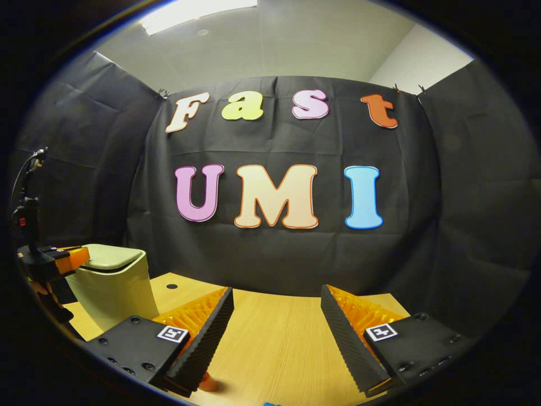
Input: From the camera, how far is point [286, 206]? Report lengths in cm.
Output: ~73.2 cm
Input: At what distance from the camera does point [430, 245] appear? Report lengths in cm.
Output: ~60.0 cm
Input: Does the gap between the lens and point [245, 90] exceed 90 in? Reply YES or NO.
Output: NO
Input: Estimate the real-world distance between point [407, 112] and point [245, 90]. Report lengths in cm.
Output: ~94.7 cm
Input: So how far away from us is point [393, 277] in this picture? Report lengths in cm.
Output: ~62.2 cm
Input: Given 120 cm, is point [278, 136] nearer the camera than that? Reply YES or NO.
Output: YES
